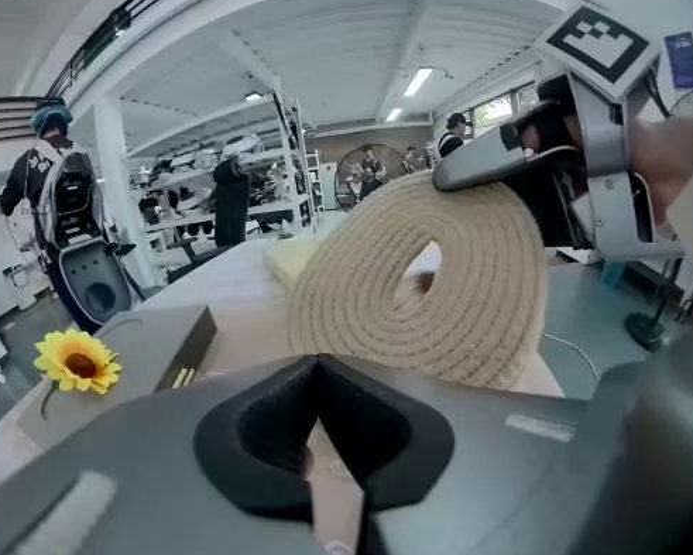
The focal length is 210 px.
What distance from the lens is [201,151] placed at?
140.0 cm

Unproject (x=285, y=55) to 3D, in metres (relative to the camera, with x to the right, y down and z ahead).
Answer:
(-0.694, -2.823, 1.800)

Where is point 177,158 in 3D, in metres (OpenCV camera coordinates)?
(-1.580, -1.092, 1.438)

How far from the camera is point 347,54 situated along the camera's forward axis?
2009mm

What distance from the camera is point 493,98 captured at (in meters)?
3.047

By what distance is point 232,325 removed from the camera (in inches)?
11.98

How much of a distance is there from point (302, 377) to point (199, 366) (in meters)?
0.224

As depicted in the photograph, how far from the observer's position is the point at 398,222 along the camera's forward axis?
0.190 meters

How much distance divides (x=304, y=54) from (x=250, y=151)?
1.882 metres

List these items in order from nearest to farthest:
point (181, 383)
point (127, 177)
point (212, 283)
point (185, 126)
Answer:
point (181, 383) < point (212, 283) < point (185, 126) < point (127, 177)

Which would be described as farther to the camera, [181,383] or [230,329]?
[230,329]

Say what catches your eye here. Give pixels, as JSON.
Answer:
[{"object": "woven disc", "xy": [434, 278]}]

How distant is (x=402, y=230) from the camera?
18.8cm

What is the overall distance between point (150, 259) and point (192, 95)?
8.681 ft

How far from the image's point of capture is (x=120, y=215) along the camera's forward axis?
4.977ft

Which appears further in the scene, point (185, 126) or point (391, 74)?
point (391, 74)

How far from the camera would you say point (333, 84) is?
9.577 ft

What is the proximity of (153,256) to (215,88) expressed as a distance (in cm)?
268.8
